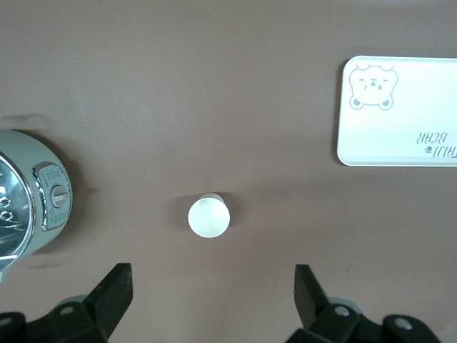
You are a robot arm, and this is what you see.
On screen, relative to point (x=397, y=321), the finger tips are higher.
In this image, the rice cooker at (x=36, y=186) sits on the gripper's left.
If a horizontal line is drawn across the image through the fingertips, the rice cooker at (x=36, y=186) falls above it.
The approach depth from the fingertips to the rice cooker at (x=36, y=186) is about 28.9 centimetres.
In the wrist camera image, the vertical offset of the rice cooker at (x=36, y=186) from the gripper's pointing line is 1.8 centimetres up.
